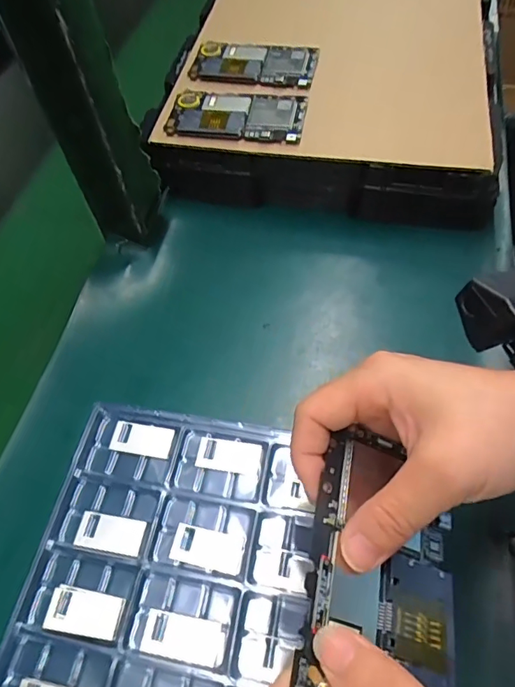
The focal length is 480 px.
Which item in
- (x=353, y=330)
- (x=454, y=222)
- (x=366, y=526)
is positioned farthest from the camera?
(x=454, y=222)

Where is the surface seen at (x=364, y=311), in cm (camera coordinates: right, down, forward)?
(9.0, -2.7, 40.3)

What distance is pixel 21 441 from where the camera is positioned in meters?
0.349

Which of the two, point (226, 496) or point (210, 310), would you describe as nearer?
point (226, 496)

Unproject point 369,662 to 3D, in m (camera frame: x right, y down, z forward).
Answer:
(0.039, 0.109, 0.164)

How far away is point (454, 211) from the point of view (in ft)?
1.417

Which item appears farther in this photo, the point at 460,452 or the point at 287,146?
the point at 287,146

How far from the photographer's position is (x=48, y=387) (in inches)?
14.40

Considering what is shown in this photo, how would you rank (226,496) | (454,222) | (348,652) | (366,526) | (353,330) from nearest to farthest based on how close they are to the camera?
1. (348,652)
2. (366,526)
3. (226,496)
4. (353,330)
5. (454,222)

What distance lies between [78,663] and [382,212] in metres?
0.411

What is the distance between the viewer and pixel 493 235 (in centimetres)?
43.8

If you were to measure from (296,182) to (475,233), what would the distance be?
17.3 centimetres

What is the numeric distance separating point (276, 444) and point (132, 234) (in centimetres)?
22.1

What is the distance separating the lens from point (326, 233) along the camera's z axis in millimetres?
446

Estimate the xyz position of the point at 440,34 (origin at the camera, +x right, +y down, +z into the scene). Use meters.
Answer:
(0.216, -0.364, 0.564)

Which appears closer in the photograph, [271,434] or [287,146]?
[271,434]

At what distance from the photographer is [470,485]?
0.179 meters

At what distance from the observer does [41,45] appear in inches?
11.26

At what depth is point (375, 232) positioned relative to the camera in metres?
0.451

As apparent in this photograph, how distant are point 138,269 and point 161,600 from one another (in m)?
0.263

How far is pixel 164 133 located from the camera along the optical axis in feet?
1.422

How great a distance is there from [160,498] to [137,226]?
0.227 m

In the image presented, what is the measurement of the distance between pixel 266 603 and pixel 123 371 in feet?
0.655
